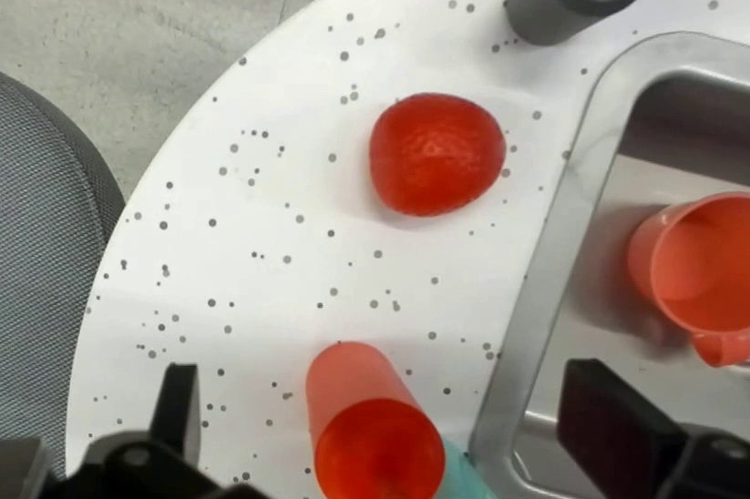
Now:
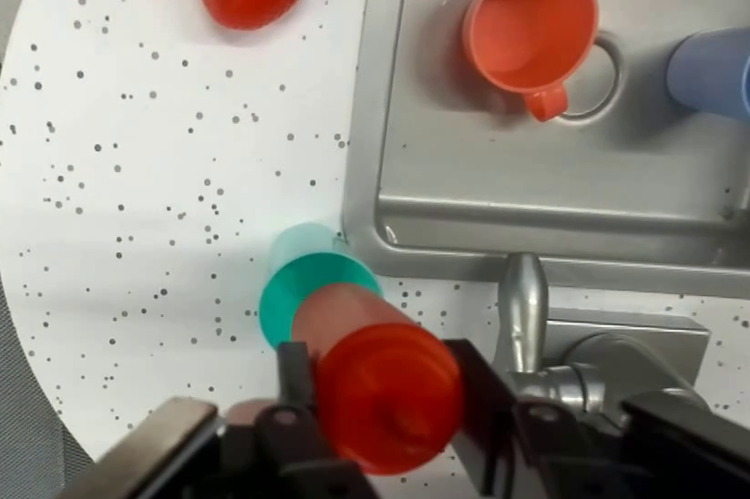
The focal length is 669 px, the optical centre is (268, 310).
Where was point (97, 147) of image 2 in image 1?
[210, 302]
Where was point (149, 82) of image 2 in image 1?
[286, 245]
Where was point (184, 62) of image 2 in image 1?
[330, 232]
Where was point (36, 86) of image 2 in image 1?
[162, 224]
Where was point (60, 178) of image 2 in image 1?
[160, 326]
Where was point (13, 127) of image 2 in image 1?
[124, 262]
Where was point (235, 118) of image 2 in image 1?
[373, 303]
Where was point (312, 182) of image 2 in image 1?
[446, 390]
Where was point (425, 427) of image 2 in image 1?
moved
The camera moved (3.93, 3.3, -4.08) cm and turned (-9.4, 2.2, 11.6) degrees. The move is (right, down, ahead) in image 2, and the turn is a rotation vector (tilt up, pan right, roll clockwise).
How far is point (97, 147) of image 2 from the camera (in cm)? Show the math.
Same point in image 1: (210, 302)
Lens distortion: small
With the camera's turn undone = (210, 302) rotated by (9.4, -2.2, -11.6) degrees = (171, 206)
Parallax in x = 171 − 97 = 74 px
Pixels from centre = 171 − 268 = -97 px
Depth = (focal length × move right − pixels from centre × move ahead) ÷ parallax = (669 × 3.93 − (-97) × (-4.08)) ÷ 74 = (2629.17 − 395.76) ÷ 74 = 2233.41 ÷ 74 = 30.2 cm
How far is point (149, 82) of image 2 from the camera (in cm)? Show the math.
Same point in image 1: (286, 245)
Lens distortion: small
With the camera's turn undone = (286, 245) rotated by (9.4, -2.2, -11.6) degrees = (235, 132)
Parallax in x = 235 − 149 = 86 px
Pixels from centre = 235 − 268 = -33 px
Depth = (focal length × move right − pixels from centre × move ahead) ÷ parallax = (669 × 3.93 − (-33) × (-4.08)) ÷ 86 = (2629.17 − 134.64) ÷ 86 = 2494.53 ÷ 86 = 29.0 cm
